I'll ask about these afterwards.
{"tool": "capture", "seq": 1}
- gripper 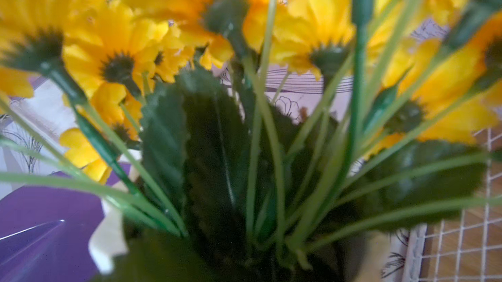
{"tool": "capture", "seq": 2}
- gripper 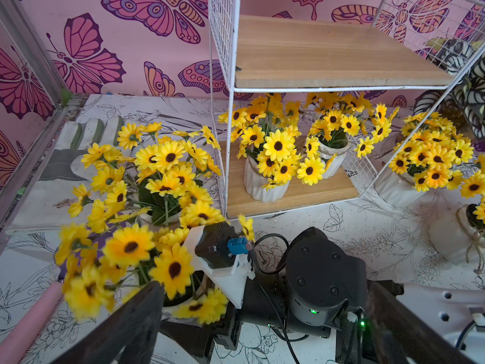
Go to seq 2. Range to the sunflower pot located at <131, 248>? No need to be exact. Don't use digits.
Eighteen centimetres
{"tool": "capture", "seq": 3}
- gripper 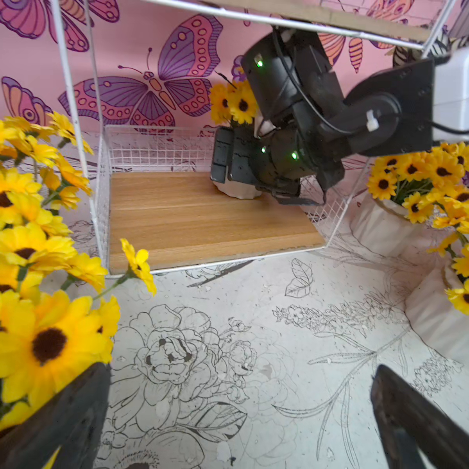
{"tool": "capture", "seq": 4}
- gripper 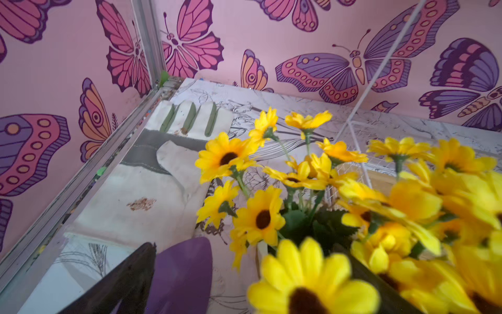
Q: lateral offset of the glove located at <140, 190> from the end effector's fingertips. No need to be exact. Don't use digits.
Left thirteen centimetres
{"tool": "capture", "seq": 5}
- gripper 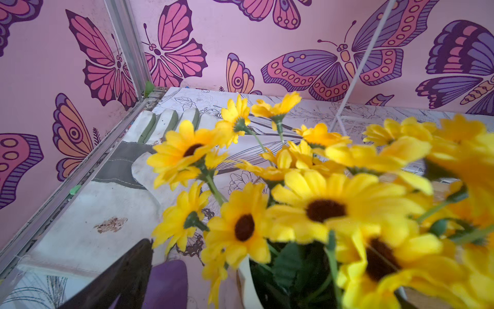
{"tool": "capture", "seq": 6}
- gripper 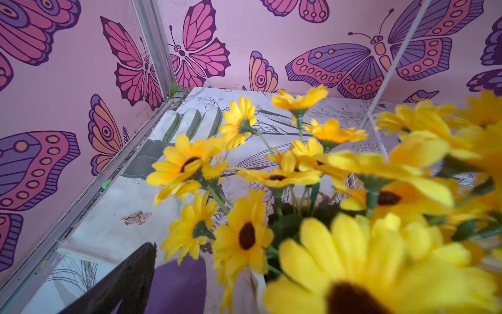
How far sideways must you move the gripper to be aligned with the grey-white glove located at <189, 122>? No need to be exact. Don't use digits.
Left ten centimetres
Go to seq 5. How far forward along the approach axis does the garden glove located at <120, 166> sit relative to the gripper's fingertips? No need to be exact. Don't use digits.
Fourteen centimetres
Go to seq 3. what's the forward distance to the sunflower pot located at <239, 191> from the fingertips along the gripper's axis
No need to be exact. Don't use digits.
Thirty-two centimetres
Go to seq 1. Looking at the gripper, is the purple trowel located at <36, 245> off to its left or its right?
Left
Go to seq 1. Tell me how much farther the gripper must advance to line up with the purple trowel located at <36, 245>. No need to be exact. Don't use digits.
Three centimetres
